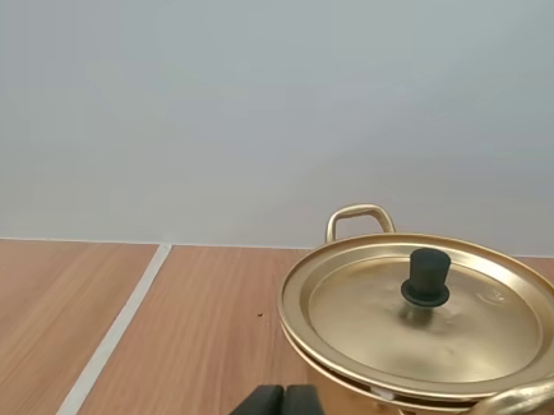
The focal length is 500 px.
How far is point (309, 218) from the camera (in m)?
0.478
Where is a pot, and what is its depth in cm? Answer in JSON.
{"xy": [434, 341], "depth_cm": 25.4}
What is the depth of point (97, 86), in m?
0.410
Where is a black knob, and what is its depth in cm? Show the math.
Location: (425, 290)
Edge pixels: (424, 307), (426, 248)
Apparent size = √((426 − 424)² + (307 − 248)²) = 59 px
Real size ≈ 3.3 cm
Distance from the camera = focal length × real size / apparent size = 500 × 3.3 / 59 = 28.0 cm
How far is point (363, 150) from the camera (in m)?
0.443
